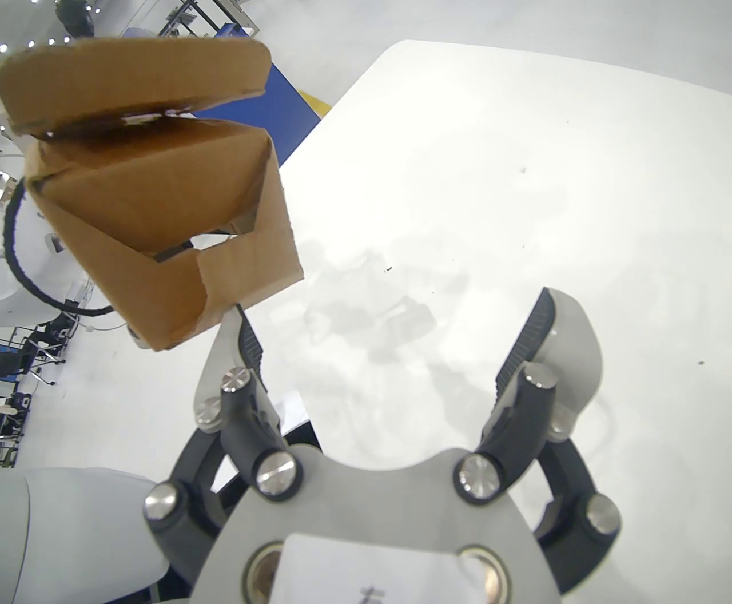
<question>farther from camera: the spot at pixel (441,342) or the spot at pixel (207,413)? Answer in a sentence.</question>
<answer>That's the spot at pixel (441,342).</answer>
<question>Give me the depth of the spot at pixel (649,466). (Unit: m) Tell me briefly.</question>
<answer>Somewhere near 0.188 m.</answer>
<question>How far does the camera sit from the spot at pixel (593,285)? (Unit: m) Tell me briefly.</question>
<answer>0.252 m, roughly.</answer>
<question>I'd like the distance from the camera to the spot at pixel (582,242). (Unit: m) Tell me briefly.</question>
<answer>0.270 m or so.</answer>
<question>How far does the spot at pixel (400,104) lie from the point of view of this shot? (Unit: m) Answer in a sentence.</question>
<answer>The spot at pixel (400,104) sits about 0.512 m away.</answer>
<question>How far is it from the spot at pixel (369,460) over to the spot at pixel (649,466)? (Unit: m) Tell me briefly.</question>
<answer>Straight line: 0.237 m.</answer>
